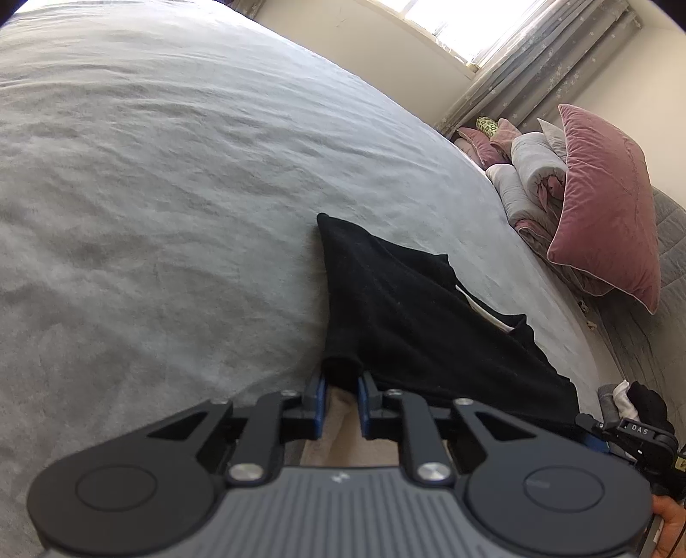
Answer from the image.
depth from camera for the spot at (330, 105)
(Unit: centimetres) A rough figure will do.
The spot at (330, 105) lies at roughly 52 cm from the camera.
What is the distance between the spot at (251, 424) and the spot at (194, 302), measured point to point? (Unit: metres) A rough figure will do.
Going straight from the spot at (251, 424) to the spot at (194, 302) covers 0.09 m.
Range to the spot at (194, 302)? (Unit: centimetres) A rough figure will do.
Relative to the camera, the spot at (194, 302) sits at a depth of 15 cm.
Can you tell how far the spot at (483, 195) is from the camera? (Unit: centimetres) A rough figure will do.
Along the camera's viewing axis, the spot at (483, 195) is 82 cm out.
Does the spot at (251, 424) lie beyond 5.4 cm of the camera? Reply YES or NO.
YES
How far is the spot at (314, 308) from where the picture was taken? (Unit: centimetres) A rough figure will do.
Seen from the camera, the spot at (314, 308) lies at a depth of 19 cm.
